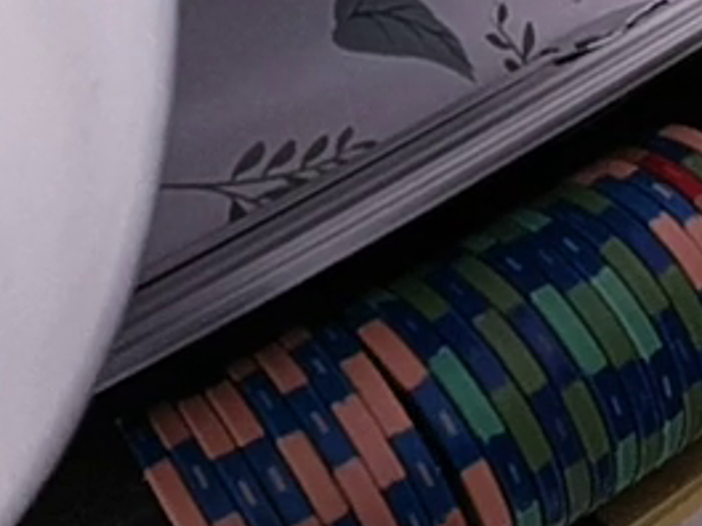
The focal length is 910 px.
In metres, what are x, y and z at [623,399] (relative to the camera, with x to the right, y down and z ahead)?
(0.031, 0.016, 0.100)

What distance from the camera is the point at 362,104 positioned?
0.127m

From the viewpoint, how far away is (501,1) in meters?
0.131

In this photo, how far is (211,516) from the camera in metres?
0.094

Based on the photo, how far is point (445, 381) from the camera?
97 millimetres

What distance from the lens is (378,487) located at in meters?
0.096

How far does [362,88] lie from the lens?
12.7 cm

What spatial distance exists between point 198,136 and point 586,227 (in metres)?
0.053

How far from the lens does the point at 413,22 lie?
12.8 centimetres

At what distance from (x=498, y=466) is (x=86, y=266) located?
2.11 inches

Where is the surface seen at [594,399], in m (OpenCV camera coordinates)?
(0.027, 0.016, 0.099)

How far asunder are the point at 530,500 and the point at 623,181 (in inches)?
1.57

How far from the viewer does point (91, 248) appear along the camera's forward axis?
0.061 m

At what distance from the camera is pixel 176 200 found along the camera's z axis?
122 mm

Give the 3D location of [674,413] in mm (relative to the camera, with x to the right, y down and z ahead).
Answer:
(38, 18, 103)

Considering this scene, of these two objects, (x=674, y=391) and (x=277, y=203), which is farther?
(x=277, y=203)

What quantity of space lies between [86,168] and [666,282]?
68 millimetres

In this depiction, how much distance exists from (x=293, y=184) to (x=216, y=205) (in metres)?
0.011
